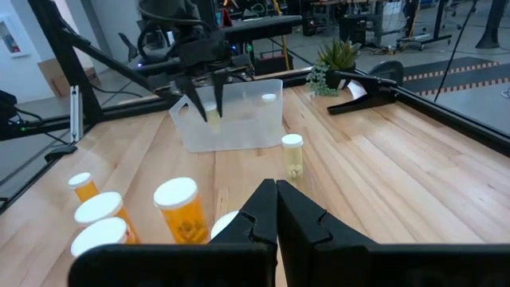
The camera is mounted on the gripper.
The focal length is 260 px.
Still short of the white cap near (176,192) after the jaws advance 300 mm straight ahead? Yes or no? No
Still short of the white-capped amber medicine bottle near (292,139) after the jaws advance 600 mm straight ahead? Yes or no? No
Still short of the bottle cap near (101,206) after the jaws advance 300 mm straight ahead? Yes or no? No
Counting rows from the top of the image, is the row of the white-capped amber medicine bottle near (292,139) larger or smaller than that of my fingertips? The row number is smaller for the white-capped amber medicine bottle near (292,139).
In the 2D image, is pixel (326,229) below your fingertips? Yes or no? Yes.
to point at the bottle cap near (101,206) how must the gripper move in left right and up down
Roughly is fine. Move the gripper 167 mm to the left and 97 mm down.
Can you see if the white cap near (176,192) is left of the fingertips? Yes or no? Yes
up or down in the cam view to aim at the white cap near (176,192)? Go down.
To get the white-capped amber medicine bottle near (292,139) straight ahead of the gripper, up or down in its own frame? In the tool frame, the vertical direction toward the white-capped amber medicine bottle near (292,139) is down.
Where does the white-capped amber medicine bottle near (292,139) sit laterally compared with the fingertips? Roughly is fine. Should be 41 mm to the right.
